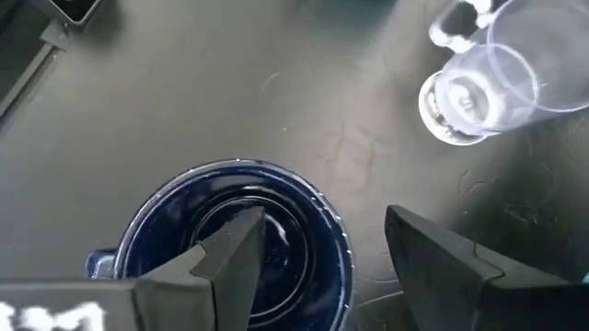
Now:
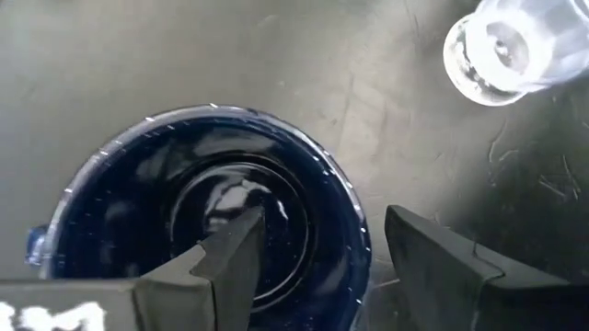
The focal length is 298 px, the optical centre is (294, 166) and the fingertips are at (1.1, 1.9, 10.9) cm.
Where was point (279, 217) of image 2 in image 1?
[281, 240]
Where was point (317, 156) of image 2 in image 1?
[313, 196]
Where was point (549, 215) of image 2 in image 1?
[514, 238]
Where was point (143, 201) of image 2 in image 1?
[171, 231]
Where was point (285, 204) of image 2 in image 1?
[286, 228]
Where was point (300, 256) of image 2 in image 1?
[301, 276]
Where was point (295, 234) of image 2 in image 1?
[296, 257]
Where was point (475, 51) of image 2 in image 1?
[442, 102]
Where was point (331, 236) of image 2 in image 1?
[326, 259]
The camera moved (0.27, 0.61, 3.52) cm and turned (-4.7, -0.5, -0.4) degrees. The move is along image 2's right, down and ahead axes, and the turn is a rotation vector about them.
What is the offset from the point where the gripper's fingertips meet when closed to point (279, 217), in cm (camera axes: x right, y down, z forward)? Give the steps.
Match in image 1: (281, 240)
Lens distortion: small
With the camera's turn undone = (281, 240) rotated by (4.7, 0.5, 0.4) degrees = (283, 214)
Shift in x = 283 - 279 = 4 px, too small to triangulate
Depth ≈ 16.5 cm
Right of the camera = (x - centre x) × depth / focal length = (279 - 294) × 16.5 / 298 = -0.8 cm
Down from the camera = (y - centre y) × depth / focal length = (217 - 166) × 16.5 / 298 = 2.8 cm
Offset = (right, down, depth) - fingertips = (-0.8, 2.8, 16.5) - (1.1, 1.9, 10.9) = (-1.9, 0.9, 5.6) cm
Would closing now pinch that exact spot? no
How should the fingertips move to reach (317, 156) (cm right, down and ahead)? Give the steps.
Match in image 1: (313, 196)
Lens distortion: small
With the camera's turn undone = (313, 196) rotated by (4.7, 0.5, 0.4) degrees = (315, 172)
Shift in y = 172 - 156 = 16 px
Pixels from centre = 172 - 166 = 6 px
Depth = (focal length × move down - pixels from centre × move ahead) / shift = (298 × 0.61 - 6 × 3.52) / 16 = (181.78 - 21.12) / 16 = 160.66 / 16 = 10.0 cm
Right of the camera = (x - centre x) × depth / focal length = (317 - 294) × 10.0 / 298 = 0.8 cm
Down from the camera = (y - centre y) × depth / focal length = (156 - 166) × 10.0 / 298 = -0.3 cm
Offset = (right, down, depth) - fingertips = (0.8, -0.3, 10.0) - (1.1, 1.9, 10.9) = (-0.3, -2.2, -0.9) cm
Would closing now pinch that exact spot? no
